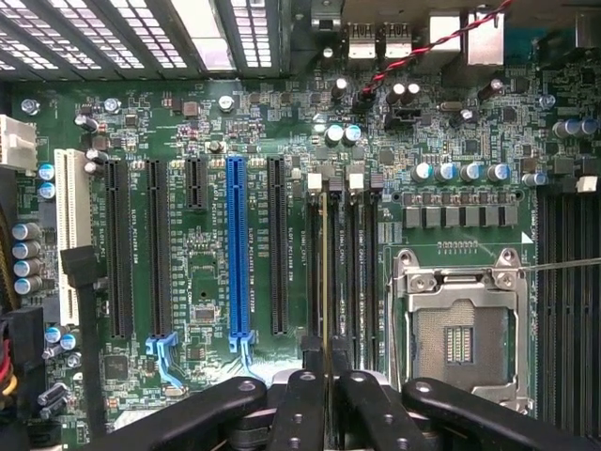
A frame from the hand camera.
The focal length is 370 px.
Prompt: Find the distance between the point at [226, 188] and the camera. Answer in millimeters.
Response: 185 mm

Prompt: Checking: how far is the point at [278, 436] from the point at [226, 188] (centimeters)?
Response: 13.1 cm

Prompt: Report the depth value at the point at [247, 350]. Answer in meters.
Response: 0.180 m

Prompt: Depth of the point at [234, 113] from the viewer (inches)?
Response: 7.5 in

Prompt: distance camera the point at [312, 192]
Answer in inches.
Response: 7.1 in

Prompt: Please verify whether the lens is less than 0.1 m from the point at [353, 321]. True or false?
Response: False

